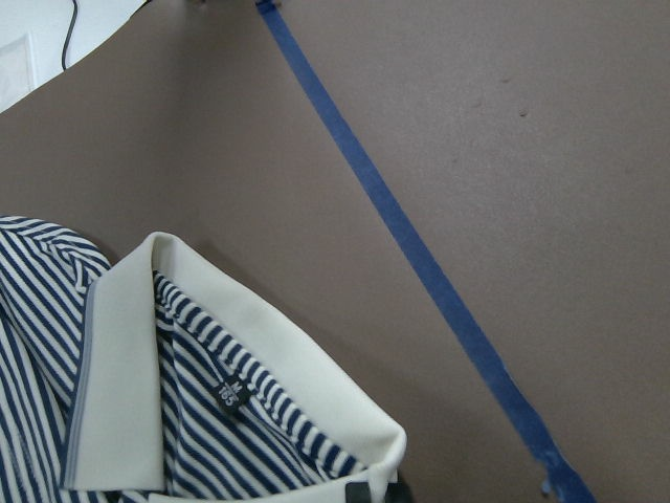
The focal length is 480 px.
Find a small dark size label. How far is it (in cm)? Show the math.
Location: (231, 393)
Edges: (219, 404), (245, 382)
Size in pixels = √((245 − 219)² + (404 − 382)²) = 34 px
True size ≈ 1.4 cm
Depth = focal length × true size ÷ size in pixels = 480 × 1.4 ÷ 34 = 19.8 cm
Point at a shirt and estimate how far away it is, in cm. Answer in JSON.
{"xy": [157, 385], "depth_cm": 20.9}
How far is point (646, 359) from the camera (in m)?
0.17
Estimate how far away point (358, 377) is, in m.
0.20
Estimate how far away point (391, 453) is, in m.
0.17
